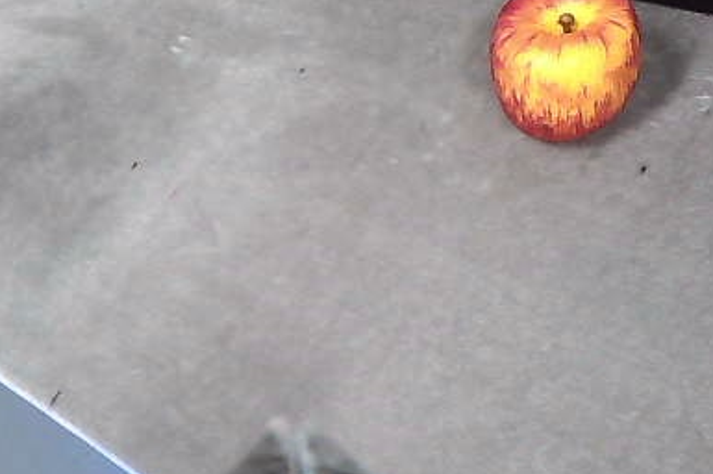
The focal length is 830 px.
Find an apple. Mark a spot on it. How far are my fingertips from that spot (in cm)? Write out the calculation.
Where the fingertips would meet: pixel (293, 448), depth ≈ 13.4 cm
Apple: pixel (565, 49), depth ≈ 37.7 cm
Forward = object depth - fingertip depth = 37.7 - 13.4 = 24.3 cm
Right of the fingertips ≈ 12.2 cm
Down from the fingertips ≈ -13.3 cm
Total distance = sqrt(forward^2 + right^2 + down^2) = sqrt(24.3^2 + 12.2^2 + (-13.3)^2) = 30.3 cm
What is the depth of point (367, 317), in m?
0.419
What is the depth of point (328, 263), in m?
0.443
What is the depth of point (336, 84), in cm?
50.4
